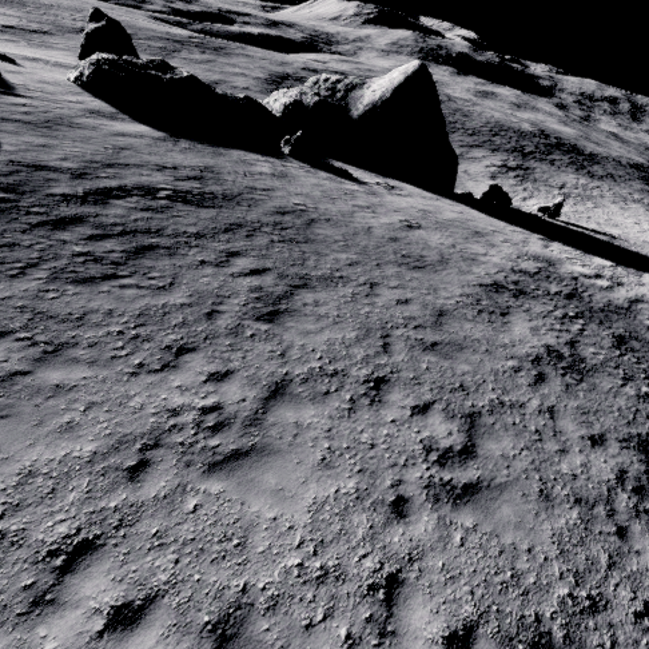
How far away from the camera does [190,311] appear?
9913mm

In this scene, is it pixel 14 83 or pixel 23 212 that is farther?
pixel 14 83

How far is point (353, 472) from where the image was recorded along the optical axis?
7290mm

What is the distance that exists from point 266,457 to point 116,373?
3240 mm

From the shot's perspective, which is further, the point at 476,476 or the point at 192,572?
the point at 476,476

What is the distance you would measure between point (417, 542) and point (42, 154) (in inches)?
628

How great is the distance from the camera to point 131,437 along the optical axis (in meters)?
7.12

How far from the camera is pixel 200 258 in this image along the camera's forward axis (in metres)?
11.8

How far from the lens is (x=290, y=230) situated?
1421 centimetres

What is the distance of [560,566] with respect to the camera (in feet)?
21.3

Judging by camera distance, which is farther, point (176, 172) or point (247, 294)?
point (176, 172)

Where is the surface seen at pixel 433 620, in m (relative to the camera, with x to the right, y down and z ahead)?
(1.47, 3.97, 5.60)

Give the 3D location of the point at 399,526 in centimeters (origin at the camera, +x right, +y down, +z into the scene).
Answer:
(120, 318, 662)

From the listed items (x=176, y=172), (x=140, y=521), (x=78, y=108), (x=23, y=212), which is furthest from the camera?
(x=78, y=108)

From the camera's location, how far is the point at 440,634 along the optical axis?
5472mm

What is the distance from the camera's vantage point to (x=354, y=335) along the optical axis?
10.4m

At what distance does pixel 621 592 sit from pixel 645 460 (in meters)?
3.61

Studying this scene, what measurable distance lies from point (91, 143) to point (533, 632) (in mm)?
18845

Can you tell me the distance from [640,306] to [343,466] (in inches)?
573

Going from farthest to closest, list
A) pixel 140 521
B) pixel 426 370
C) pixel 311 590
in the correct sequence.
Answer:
pixel 426 370 > pixel 140 521 > pixel 311 590

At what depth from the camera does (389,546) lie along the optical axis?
632 cm

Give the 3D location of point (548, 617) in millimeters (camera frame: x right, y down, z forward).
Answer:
(3207, 4197, 5846)

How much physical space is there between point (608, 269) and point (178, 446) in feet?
65.9
